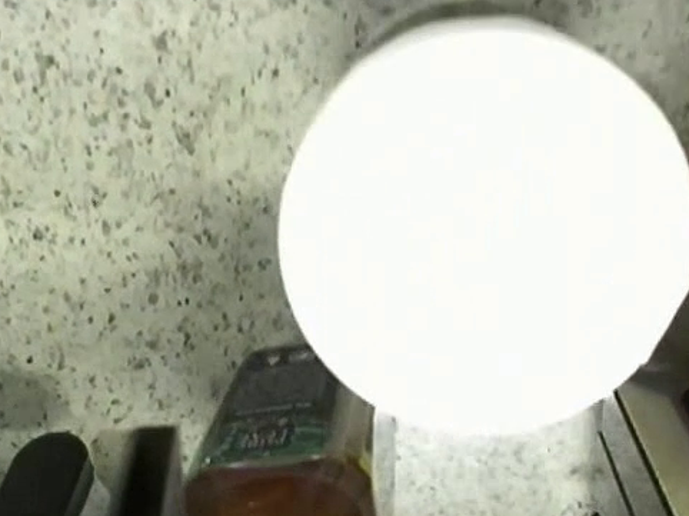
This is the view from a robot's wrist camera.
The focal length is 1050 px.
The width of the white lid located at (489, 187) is 0.085 m.
